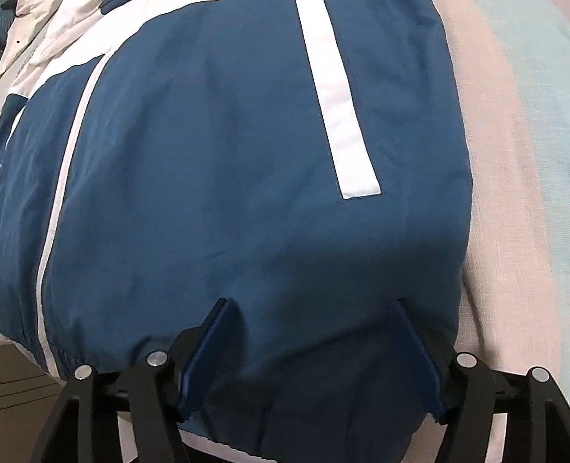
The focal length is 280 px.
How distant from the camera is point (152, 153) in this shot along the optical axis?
5.74 inches

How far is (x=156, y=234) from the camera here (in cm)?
13.8

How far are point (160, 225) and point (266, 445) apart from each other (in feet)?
0.42

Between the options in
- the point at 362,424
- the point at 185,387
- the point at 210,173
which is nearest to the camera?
the point at 185,387

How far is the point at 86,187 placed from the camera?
5.75 inches

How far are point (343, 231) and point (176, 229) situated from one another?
0.08m

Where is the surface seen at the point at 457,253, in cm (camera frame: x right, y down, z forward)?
(7.6, 1.0, 10.5)

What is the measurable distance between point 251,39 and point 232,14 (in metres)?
0.04

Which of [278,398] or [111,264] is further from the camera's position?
[111,264]

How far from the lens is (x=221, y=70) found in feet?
0.47

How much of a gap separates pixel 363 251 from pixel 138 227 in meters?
0.12

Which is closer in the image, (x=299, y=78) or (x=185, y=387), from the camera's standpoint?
(x=185, y=387)

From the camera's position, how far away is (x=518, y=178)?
0.10 m

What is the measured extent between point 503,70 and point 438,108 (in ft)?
0.26

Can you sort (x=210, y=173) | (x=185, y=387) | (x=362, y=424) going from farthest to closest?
(x=210, y=173)
(x=362, y=424)
(x=185, y=387)

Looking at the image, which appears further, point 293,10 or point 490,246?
point 293,10

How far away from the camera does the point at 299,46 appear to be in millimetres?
137

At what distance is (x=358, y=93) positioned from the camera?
12.6cm

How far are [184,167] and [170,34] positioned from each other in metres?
0.12

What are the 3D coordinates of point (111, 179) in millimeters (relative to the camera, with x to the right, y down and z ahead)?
(-110, -32, 146)

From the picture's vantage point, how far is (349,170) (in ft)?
0.40

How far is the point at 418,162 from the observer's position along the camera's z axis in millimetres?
117

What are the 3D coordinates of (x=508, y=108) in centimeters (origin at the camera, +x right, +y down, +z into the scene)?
(13.0, -7.5, 11.1)
